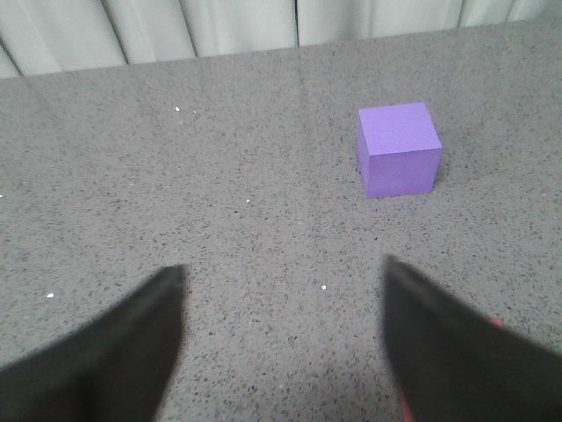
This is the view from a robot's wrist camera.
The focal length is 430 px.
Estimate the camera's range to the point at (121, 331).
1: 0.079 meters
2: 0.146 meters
1
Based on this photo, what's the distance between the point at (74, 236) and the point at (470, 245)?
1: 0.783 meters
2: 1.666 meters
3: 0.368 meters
3
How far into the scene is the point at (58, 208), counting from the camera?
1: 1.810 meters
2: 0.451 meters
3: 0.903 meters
2
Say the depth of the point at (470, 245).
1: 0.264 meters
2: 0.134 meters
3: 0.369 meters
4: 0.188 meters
3
